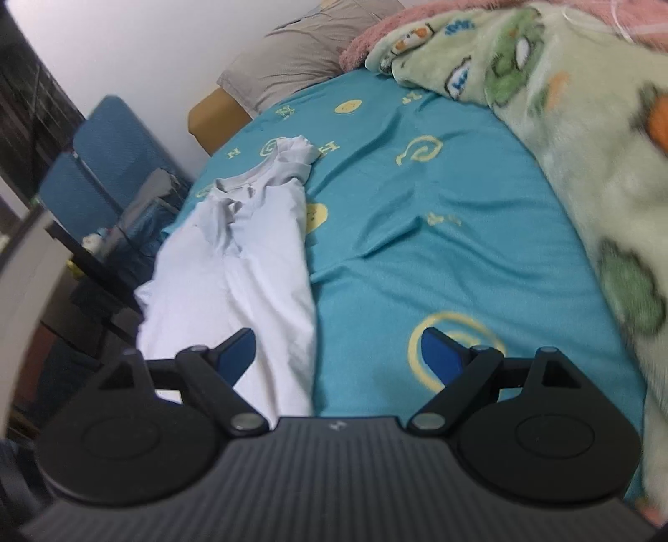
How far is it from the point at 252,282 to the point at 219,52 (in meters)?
1.145

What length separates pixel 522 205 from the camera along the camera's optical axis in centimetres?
28.6

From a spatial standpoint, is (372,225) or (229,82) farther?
(229,82)

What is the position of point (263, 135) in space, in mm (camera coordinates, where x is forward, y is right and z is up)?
(826, -220, 354)

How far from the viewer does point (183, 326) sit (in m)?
0.399

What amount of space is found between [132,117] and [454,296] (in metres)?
1.492

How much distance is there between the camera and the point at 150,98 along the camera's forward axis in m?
1.056

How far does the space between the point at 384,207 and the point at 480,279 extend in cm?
15.2

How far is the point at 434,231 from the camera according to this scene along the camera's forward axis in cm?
31.7

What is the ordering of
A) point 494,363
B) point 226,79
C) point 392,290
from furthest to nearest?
1. point 226,79
2. point 392,290
3. point 494,363

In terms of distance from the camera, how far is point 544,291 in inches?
8.90

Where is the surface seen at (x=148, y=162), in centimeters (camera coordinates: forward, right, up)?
(120.8, -89.9, 45.2)

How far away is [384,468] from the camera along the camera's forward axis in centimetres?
4.2

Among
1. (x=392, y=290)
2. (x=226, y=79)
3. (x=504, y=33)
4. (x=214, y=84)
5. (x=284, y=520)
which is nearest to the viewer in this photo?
(x=284, y=520)

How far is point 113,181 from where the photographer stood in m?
1.199

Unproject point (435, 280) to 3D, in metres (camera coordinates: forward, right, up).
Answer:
(0.279, 0.088, -0.020)

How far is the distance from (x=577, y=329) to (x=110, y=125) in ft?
5.430

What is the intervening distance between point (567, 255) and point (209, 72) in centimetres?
135.1

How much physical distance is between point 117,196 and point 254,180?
1.148 metres

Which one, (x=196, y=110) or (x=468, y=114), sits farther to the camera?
(x=196, y=110)

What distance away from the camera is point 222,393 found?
0.211ft

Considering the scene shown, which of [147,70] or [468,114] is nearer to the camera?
[468,114]

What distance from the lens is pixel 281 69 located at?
0.893m
